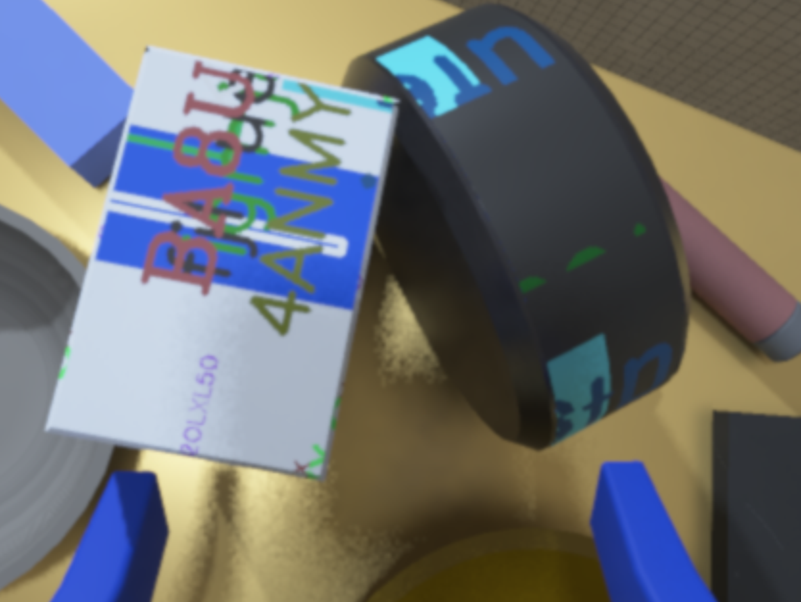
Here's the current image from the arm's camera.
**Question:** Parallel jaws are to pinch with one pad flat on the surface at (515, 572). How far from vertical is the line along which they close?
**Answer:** 48 degrees

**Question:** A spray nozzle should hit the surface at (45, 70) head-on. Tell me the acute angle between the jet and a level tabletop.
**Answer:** 90 degrees

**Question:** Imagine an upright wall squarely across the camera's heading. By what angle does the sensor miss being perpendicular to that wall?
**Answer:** 8 degrees

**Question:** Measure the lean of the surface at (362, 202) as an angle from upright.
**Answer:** 89 degrees

